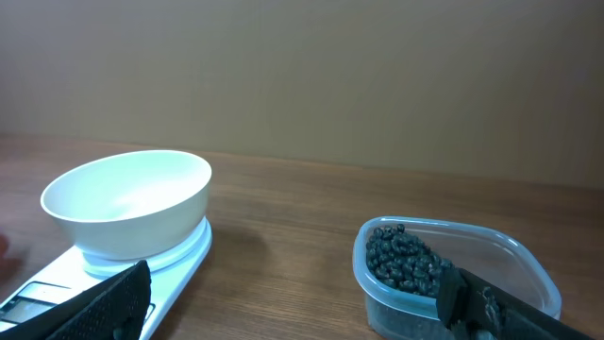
Is a left pan the correct fix for the bowl near (126, 203) being off-centre? Yes.
The scale near (74, 273) should sit in the middle of the final image. Trimming is not allowed, only adding canvas: which side, right or left? Left.
